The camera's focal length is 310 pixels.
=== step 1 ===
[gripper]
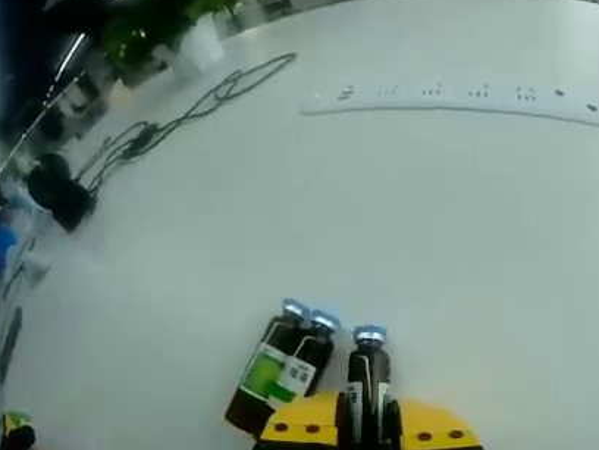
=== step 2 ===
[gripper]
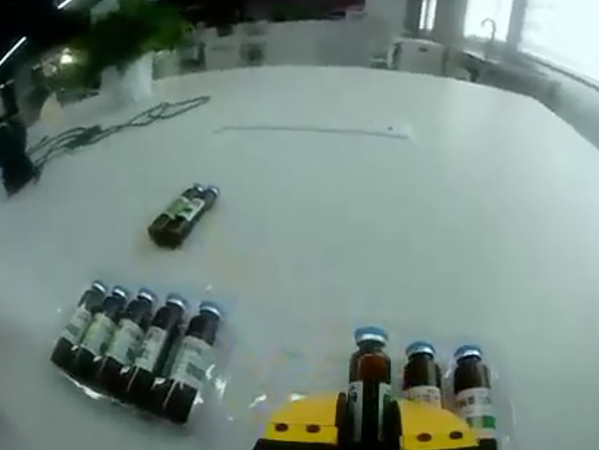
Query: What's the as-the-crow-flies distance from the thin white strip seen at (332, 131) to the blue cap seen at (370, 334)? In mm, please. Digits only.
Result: 342
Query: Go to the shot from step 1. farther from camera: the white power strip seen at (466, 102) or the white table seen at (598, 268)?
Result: white power strip
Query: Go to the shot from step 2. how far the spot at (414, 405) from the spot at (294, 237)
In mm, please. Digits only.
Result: 165
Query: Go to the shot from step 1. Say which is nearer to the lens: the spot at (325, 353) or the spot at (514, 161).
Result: spot at (325, 353)
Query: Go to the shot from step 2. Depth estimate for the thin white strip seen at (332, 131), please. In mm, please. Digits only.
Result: 413
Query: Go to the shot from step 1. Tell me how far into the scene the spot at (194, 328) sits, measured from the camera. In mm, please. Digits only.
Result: 188
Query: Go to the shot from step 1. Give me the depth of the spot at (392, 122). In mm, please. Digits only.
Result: 232
